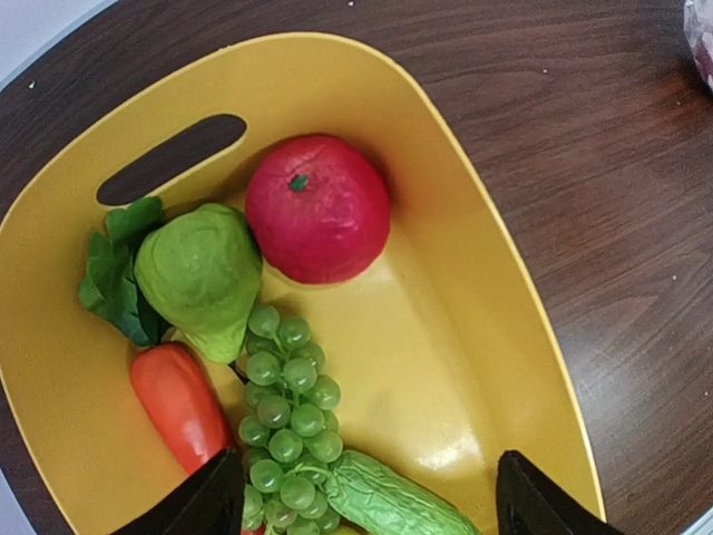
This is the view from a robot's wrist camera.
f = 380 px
Which is farther from the gripper's fingertips, the red apple seen at (318,207) or the orange carrot seen at (178,401)?
[A] the red apple
[B] the orange carrot
B

Which object has the smaller distance to the gripper's fingertips, the yellow basket seen at (501,324) or the green pear seen at (201,274)?
[A] the yellow basket
[B] the green pear
A

To withdraw sideways from the cucumber seen at (390,508), should the gripper move to the left or to the right?
[A] right
[B] left
B

Which way in the image should the gripper move, vertically, to back off from the cucumber seen at (390,508)? Choose up or down.
[A] up
[B] down
A

